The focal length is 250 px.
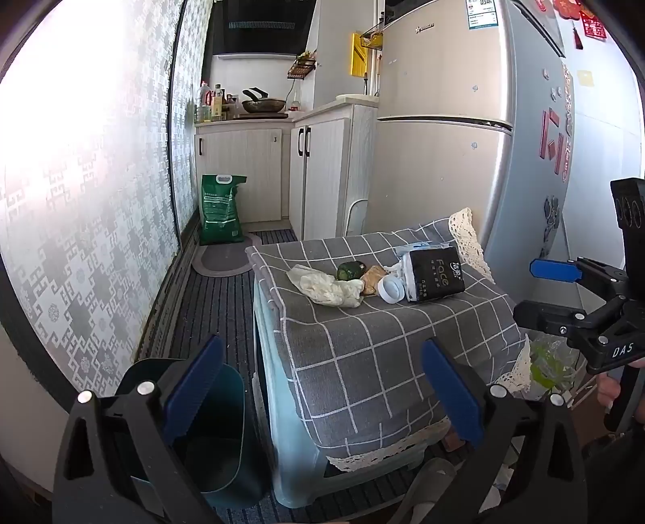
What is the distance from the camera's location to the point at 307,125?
974mm

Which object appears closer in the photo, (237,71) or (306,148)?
(306,148)

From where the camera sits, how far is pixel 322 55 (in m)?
1.111

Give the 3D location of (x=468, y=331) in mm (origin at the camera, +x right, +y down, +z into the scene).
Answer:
(151, 65, 216)

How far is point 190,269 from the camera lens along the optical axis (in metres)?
1.100

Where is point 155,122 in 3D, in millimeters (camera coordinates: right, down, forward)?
(-584, -514, 619)

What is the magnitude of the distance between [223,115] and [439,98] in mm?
1393

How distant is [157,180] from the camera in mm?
715

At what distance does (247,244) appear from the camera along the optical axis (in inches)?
55.22

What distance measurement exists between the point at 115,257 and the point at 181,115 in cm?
101.7

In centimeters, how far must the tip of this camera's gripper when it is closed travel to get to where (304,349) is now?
5.6

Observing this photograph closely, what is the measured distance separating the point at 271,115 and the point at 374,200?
3.444 feet

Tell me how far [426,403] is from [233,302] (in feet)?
2.834

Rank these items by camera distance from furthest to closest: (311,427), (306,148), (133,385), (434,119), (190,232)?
(190,232)
(306,148)
(434,119)
(133,385)
(311,427)

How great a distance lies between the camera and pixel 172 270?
87.9 centimetres

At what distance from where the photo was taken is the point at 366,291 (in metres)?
0.266

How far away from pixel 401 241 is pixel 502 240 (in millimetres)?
192

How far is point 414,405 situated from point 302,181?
3.521ft

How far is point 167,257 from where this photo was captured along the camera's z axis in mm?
859

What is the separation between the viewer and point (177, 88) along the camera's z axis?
32.71 inches

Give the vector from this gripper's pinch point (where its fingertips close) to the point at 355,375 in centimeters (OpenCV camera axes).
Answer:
(2.8, 5.0, 5.0)

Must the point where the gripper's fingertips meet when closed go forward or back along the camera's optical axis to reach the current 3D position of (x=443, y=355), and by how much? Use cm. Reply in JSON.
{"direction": "back", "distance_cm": 4.1}

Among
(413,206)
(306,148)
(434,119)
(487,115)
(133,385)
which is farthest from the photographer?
(306,148)

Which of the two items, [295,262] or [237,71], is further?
[237,71]

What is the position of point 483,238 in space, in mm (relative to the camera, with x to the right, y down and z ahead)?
(256, -46, 327)

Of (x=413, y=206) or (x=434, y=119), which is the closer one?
(x=434, y=119)

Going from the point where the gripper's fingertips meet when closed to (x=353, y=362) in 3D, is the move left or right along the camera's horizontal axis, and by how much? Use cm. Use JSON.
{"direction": "right", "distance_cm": 2.6}
